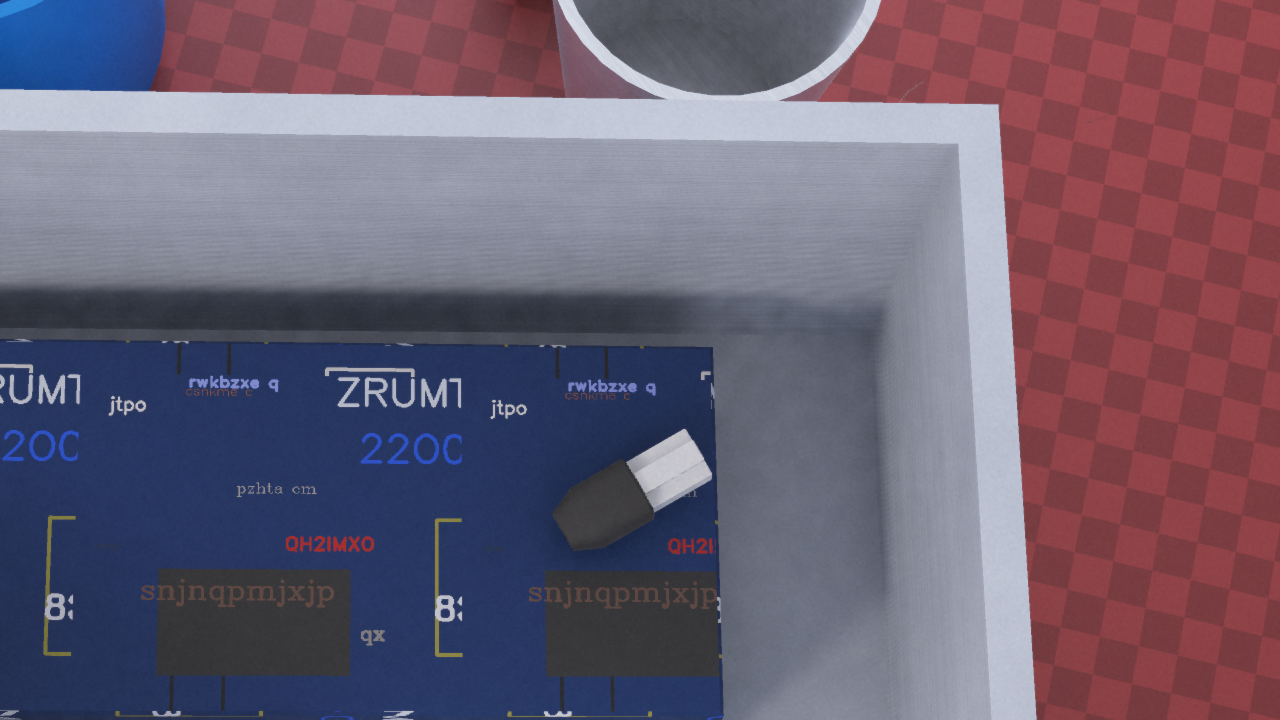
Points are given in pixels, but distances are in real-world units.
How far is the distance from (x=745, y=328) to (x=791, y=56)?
65 mm

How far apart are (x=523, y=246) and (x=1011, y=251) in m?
0.136

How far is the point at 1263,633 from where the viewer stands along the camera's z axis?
0.821m

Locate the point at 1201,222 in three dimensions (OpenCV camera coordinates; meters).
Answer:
(0.136, -0.033, 0.854)

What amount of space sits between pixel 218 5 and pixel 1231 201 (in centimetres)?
24.9

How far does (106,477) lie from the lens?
763 millimetres

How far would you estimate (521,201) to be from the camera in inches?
29.44

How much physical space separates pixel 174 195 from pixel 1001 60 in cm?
22.6

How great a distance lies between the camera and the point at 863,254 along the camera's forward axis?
78.2 cm

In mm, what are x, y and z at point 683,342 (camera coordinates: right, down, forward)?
(10, -4, 828)

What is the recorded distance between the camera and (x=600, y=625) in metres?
0.762

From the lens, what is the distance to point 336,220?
756mm

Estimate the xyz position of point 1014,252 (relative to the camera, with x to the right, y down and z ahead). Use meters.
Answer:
(0.090, -0.026, 0.847)

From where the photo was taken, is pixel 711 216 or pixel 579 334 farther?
pixel 579 334

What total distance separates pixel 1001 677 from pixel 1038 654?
13.0cm

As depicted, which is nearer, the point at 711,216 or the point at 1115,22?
the point at 711,216

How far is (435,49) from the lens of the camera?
2.790 ft

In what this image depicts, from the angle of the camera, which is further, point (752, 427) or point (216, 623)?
point (752, 427)

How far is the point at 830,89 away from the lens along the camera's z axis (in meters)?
0.857

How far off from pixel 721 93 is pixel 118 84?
14.4 cm

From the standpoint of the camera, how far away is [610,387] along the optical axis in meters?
0.781
